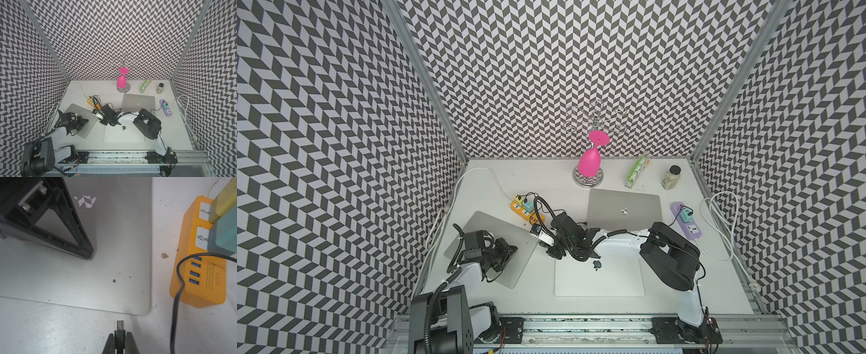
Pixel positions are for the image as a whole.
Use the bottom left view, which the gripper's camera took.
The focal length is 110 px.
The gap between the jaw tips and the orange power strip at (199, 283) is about 109 mm.
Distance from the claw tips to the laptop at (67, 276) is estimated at 94 mm.
